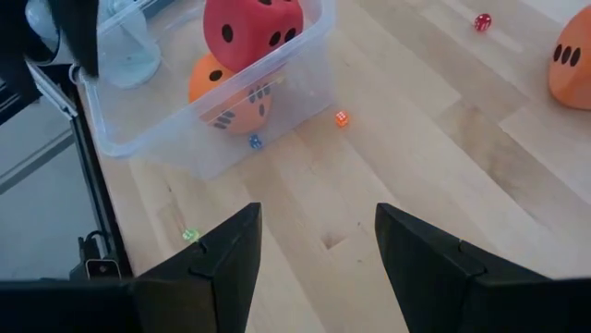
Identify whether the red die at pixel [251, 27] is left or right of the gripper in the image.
Left
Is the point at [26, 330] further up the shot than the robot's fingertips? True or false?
False
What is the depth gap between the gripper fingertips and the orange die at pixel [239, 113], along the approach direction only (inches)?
8.0 inches
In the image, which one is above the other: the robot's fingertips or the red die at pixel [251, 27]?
The red die at pixel [251, 27]
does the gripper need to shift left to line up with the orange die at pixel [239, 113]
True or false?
True
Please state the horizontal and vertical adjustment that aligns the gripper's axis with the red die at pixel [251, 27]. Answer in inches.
Left 2.1 inches and up 3.1 inches
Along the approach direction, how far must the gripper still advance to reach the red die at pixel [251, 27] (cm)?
22.1 centimetres
